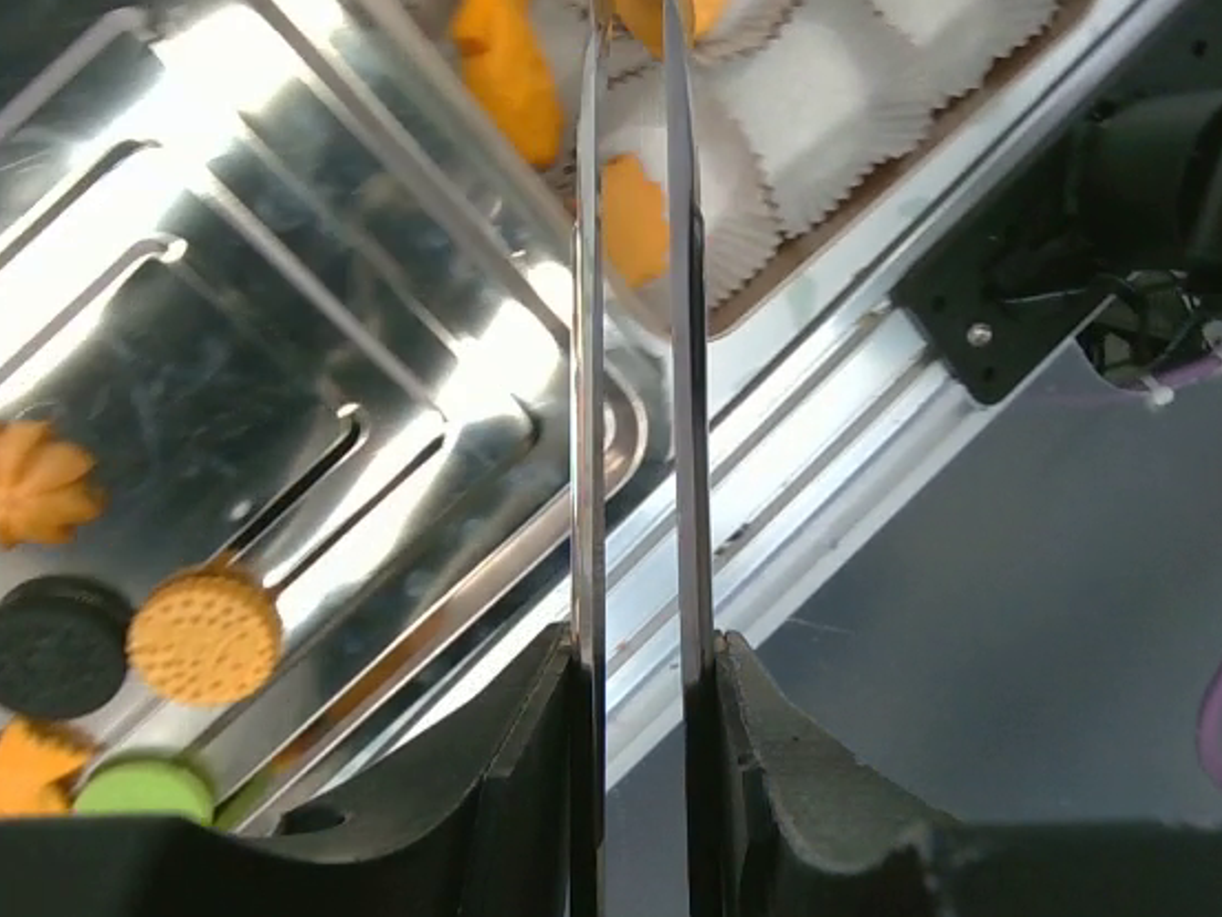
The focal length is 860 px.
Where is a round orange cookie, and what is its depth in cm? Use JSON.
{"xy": [204, 635], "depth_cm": 29.7}
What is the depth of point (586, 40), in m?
0.258
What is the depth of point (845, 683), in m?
0.397
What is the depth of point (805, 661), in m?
0.387
